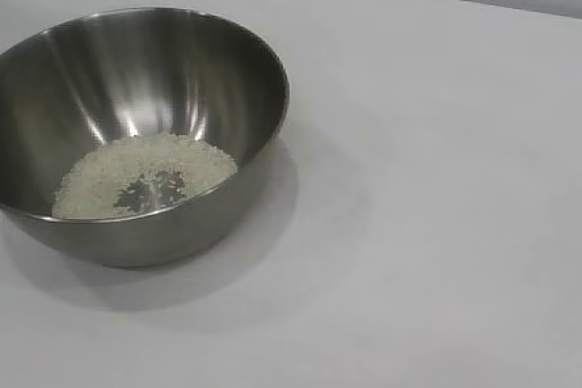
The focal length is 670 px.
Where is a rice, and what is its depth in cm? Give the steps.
Pixel: (143, 178)
Edge pixels: (55, 191), (231, 156)
Span in pixels = √((231 − 55)² + (191 − 156)²) = 179 px
True span ≈ 9.5 cm
Depth = focal length × true span / span in pixels = 670 × 9.5 / 179 = 35.6 cm
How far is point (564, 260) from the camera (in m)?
0.332
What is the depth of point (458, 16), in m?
0.475
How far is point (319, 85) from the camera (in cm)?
42.5
